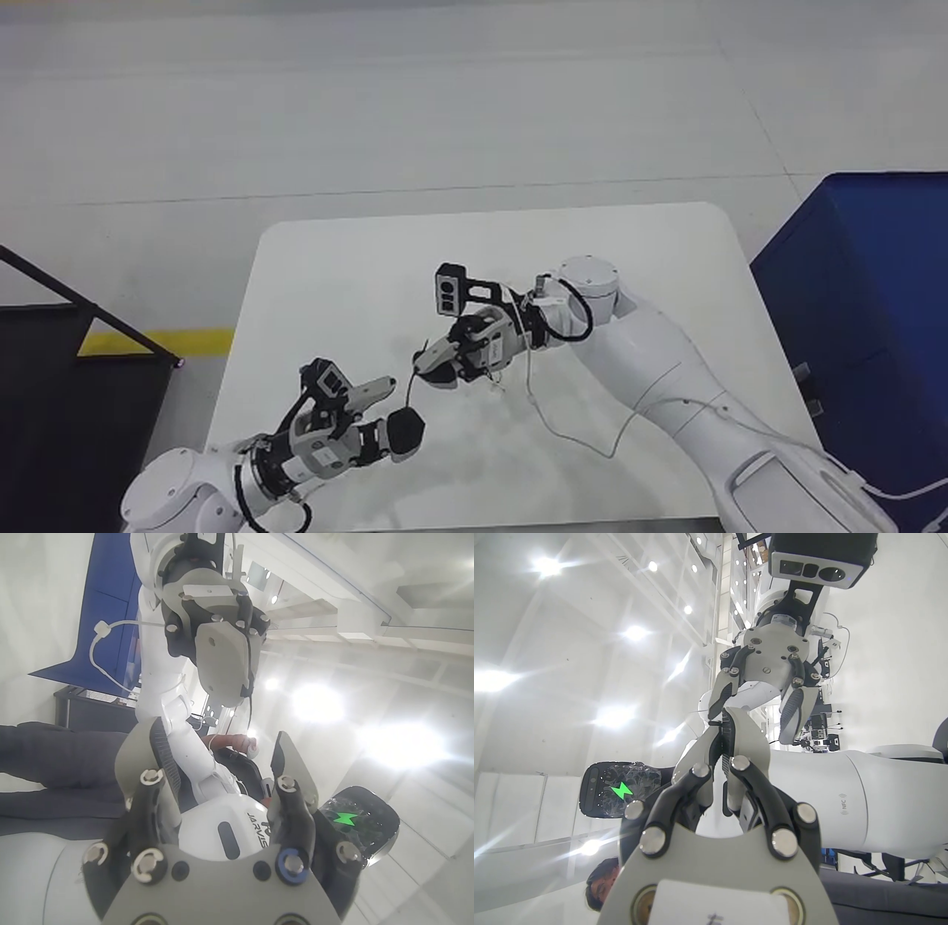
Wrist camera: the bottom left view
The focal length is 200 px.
Give me the range from the camera to the point at [419, 776]. (Unit: m) 4.10
i need the depth for the point at [287, 579]
(Unit: m) 4.34
Is the point at [208, 823] farther from the camera than the point at [381, 660]? Answer yes or no. no
Quick one: depth of the point at [423, 836]? (Unit: m) 3.76
Which one is more in the foreground, the point at [346, 682] or the point at [225, 793]? point at [225, 793]
distance the point at [419, 776] and the point at [381, 660]
(Unit: m) 2.86
